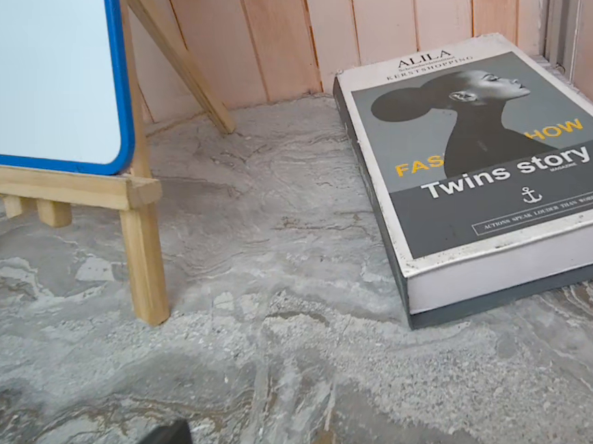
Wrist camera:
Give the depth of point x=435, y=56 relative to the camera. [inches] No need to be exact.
17 in, roughly.
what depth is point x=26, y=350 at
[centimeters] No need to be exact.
It's about 33 cm away.
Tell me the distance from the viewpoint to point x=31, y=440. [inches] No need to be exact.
Its depth is about 11 in.
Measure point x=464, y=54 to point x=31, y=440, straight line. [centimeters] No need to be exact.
About 41 cm.
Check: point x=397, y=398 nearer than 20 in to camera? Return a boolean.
True
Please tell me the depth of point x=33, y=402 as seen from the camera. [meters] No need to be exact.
Roughly 0.29 m.
